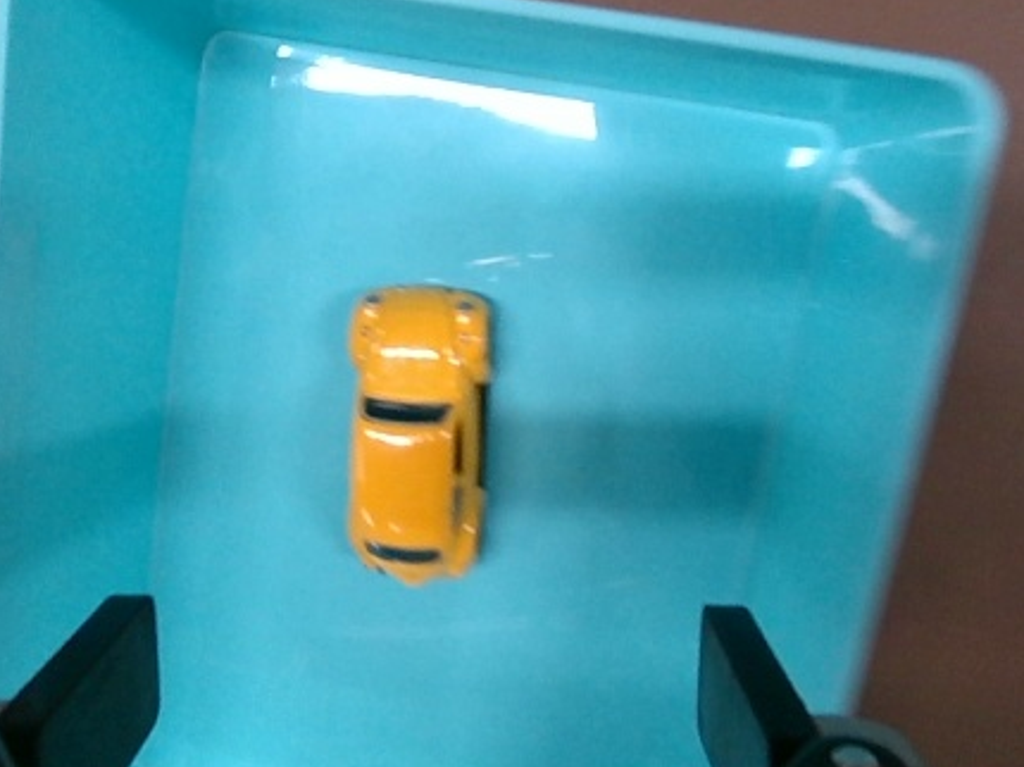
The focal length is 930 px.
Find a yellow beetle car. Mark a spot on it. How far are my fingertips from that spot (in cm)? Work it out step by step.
Where the fingertips would meet: pixel (430, 656), depth ≈ 16.4 cm
Yellow beetle car: pixel (420, 339), depth ≈ 30.7 cm
Ahead = object depth - fingertip depth = 30.7 - 16.4 = 14.3 cm
Right of the fingertips ≈ -1.2 cm
Down from the fingertips ≈ -5.2 cm
Straight-line distance = √(ahead² + right² + down²) = √(14.3² + (-1.2)² + (-5.2)²) = 15.3 cm
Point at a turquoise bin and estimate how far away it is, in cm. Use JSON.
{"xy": [710, 225], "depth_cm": 31.4}
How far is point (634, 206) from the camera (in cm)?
31.6
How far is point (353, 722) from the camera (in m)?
0.361
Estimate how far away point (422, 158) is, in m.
0.323
